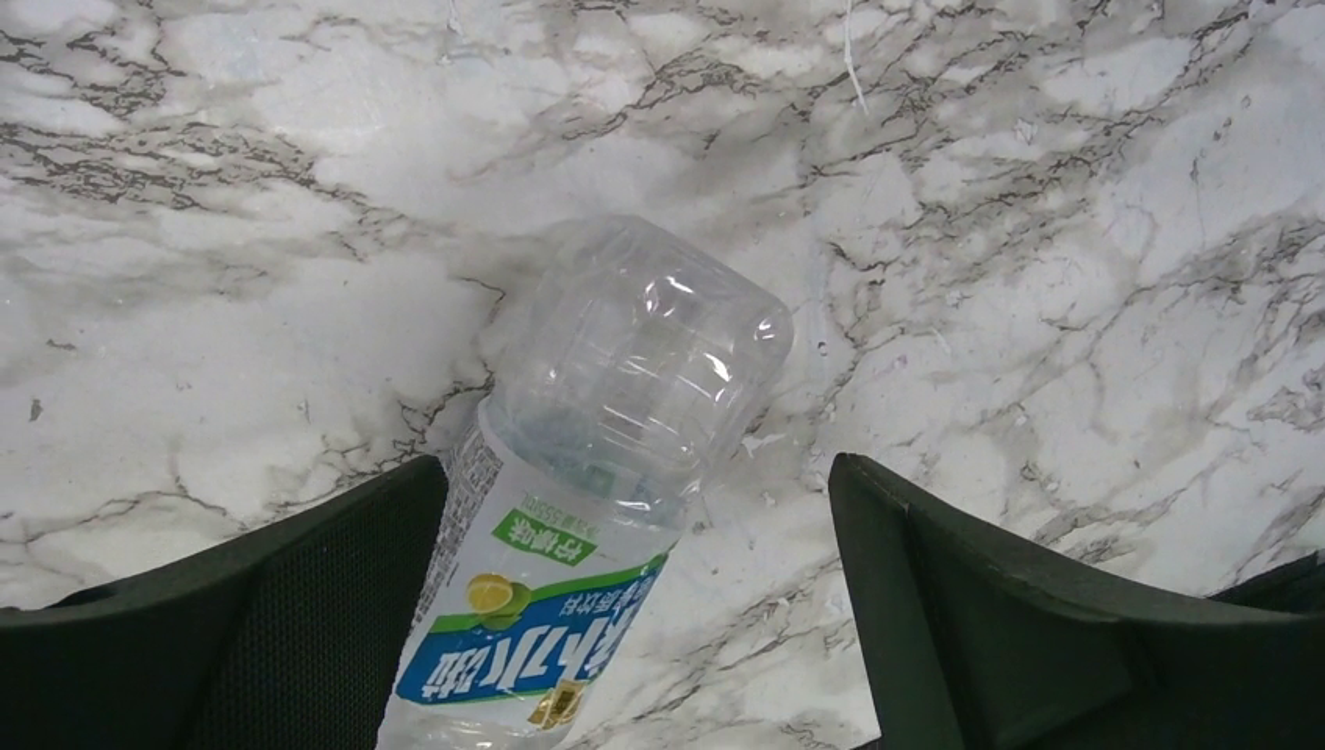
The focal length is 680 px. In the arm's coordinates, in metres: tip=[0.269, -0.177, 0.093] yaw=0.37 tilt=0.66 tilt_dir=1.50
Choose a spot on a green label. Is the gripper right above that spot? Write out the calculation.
Green label: at (539, 539)
Where the gripper would land: (563, 370)
Error right in the image ≈ -0.020 m
Error up in the image ≈ -0.026 m
Image right, in the arm's axes = (cos(yaw), sin(yaw)) = (cos(0.37), sin(0.37)) = (0.932, 0.362)
Image up, in the arm's axes = (-sin(yaw), cos(yaw)) = (-0.362, 0.932)
Move = error right · image right + error up · image up = -0.020 · (0.932, 0.362) + (-0.026) · (-0.362, 0.932) = (-0.009, -0.031) m
Goal = tip + move = (0.269, -0.177) + (-0.009, -0.031) = (0.260, -0.208) m
Distance to move = √((-0.009)² + (-0.031)²) = 0.032 m
Lined up (within 0.02 m)? 0.032 ≥ 0.02, so no
